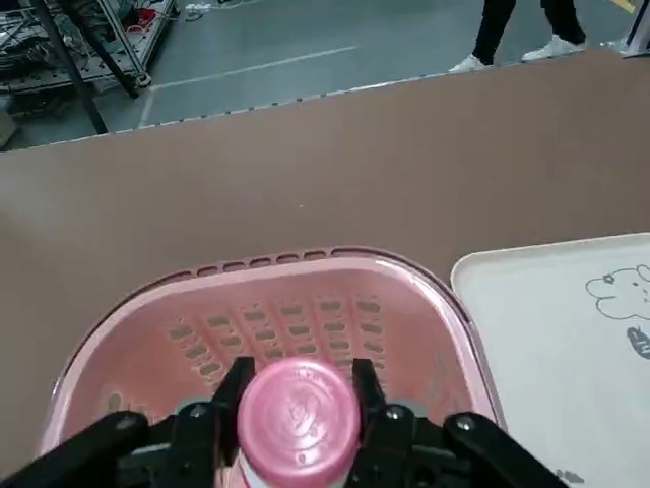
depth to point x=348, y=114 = 57.9 centimetres
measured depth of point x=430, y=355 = 20.4 centimetres
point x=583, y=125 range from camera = 49.9 centimetres
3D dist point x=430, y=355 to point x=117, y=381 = 16.6 centimetres
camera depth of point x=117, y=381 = 20.9 centimetres
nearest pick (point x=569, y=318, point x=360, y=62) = point x=569, y=318
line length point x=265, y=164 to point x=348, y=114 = 14.9 centimetres
